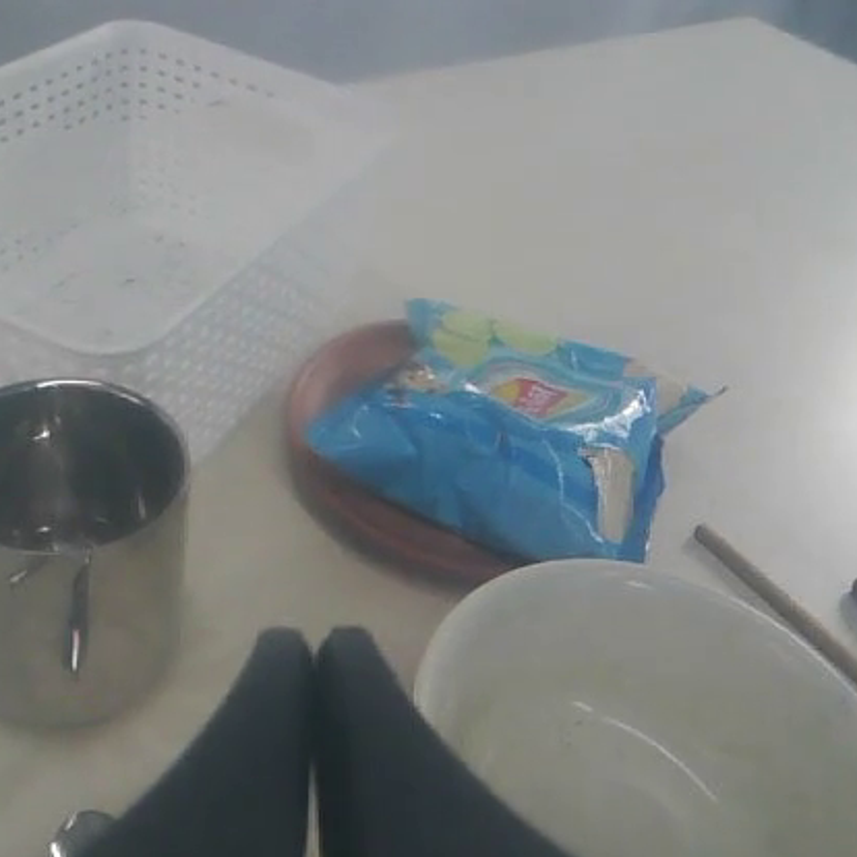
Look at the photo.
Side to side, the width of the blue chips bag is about 10 cm.
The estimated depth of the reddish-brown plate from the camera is 41 cm.
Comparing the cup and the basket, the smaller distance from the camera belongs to the cup.
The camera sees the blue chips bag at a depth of 33 cm.
